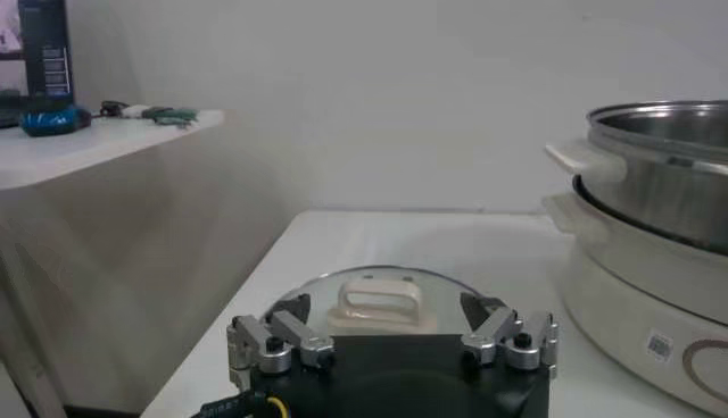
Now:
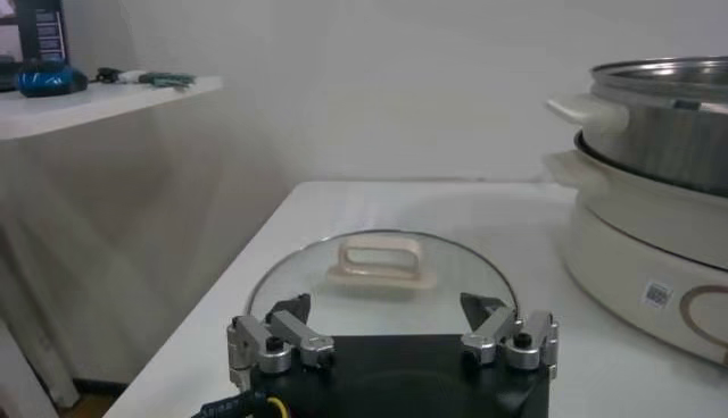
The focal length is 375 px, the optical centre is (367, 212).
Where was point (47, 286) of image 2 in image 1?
[42, 312]
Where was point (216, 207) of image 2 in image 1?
[216, 235]
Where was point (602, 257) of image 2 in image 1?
[602, 303]
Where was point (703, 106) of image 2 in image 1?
[696, 164]
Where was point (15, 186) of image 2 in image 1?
[14, 213]
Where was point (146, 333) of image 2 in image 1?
[141, 360]
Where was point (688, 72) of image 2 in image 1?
[683, 114]
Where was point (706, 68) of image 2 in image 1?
[701, 111]
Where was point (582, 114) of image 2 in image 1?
[580, 164]
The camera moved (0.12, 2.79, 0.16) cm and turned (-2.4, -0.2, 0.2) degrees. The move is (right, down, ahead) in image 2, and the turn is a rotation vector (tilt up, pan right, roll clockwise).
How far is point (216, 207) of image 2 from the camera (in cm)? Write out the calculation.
In image 1: (216, 235)
Lens distortion: small
With the camera's turn undone = (216, 235) rotated by (2.4, 0.2, -0.2) degrees = (218, 220)
Shift in y = 220 - 207 = 13 px
Pixels from centre = 220 - 212 = 8 px
Depth = (focal length * move down - pixels from centre * move ahead) / shift = (375 * 2.79 - 8 * 0.16) / 13 = (1046.25 - 1.28) / 13 = 1044.97 / 13 = 80.4 cm
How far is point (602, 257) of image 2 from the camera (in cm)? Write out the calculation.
In image 1: (602, 303)
Lens distortion: small
With the camera's turn undone = (602, 303) rotated by (2.4, 0.2, -0.2) degrees = (602, 286)
Shift in y = 286 - 257 = 29 px
Pixels from centre = 286 - 212 = 74 px
Depth = (focal length * move down - pixels from centre * move ahead) / shift = (375 * 2.79 - 74 * 0.16) / 29 = (1046.25 - 11.84) / 29 = 1034.41 / 29 = 35.7 cm
